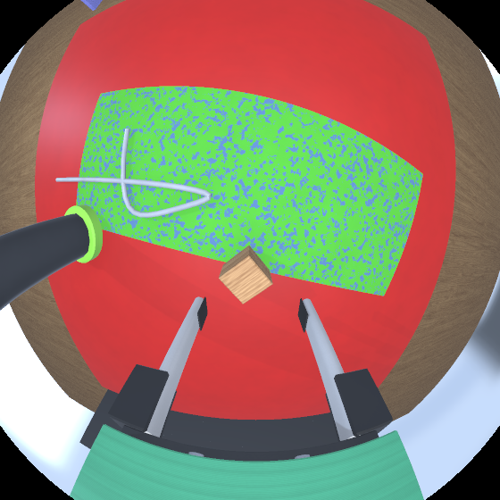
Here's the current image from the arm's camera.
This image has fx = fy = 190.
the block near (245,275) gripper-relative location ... 0.3 inches left, 0.2 inches up and 1.9 inches forward.
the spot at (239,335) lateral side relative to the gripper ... Left.
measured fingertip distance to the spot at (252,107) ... 8.4 inches.
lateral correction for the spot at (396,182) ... Right.
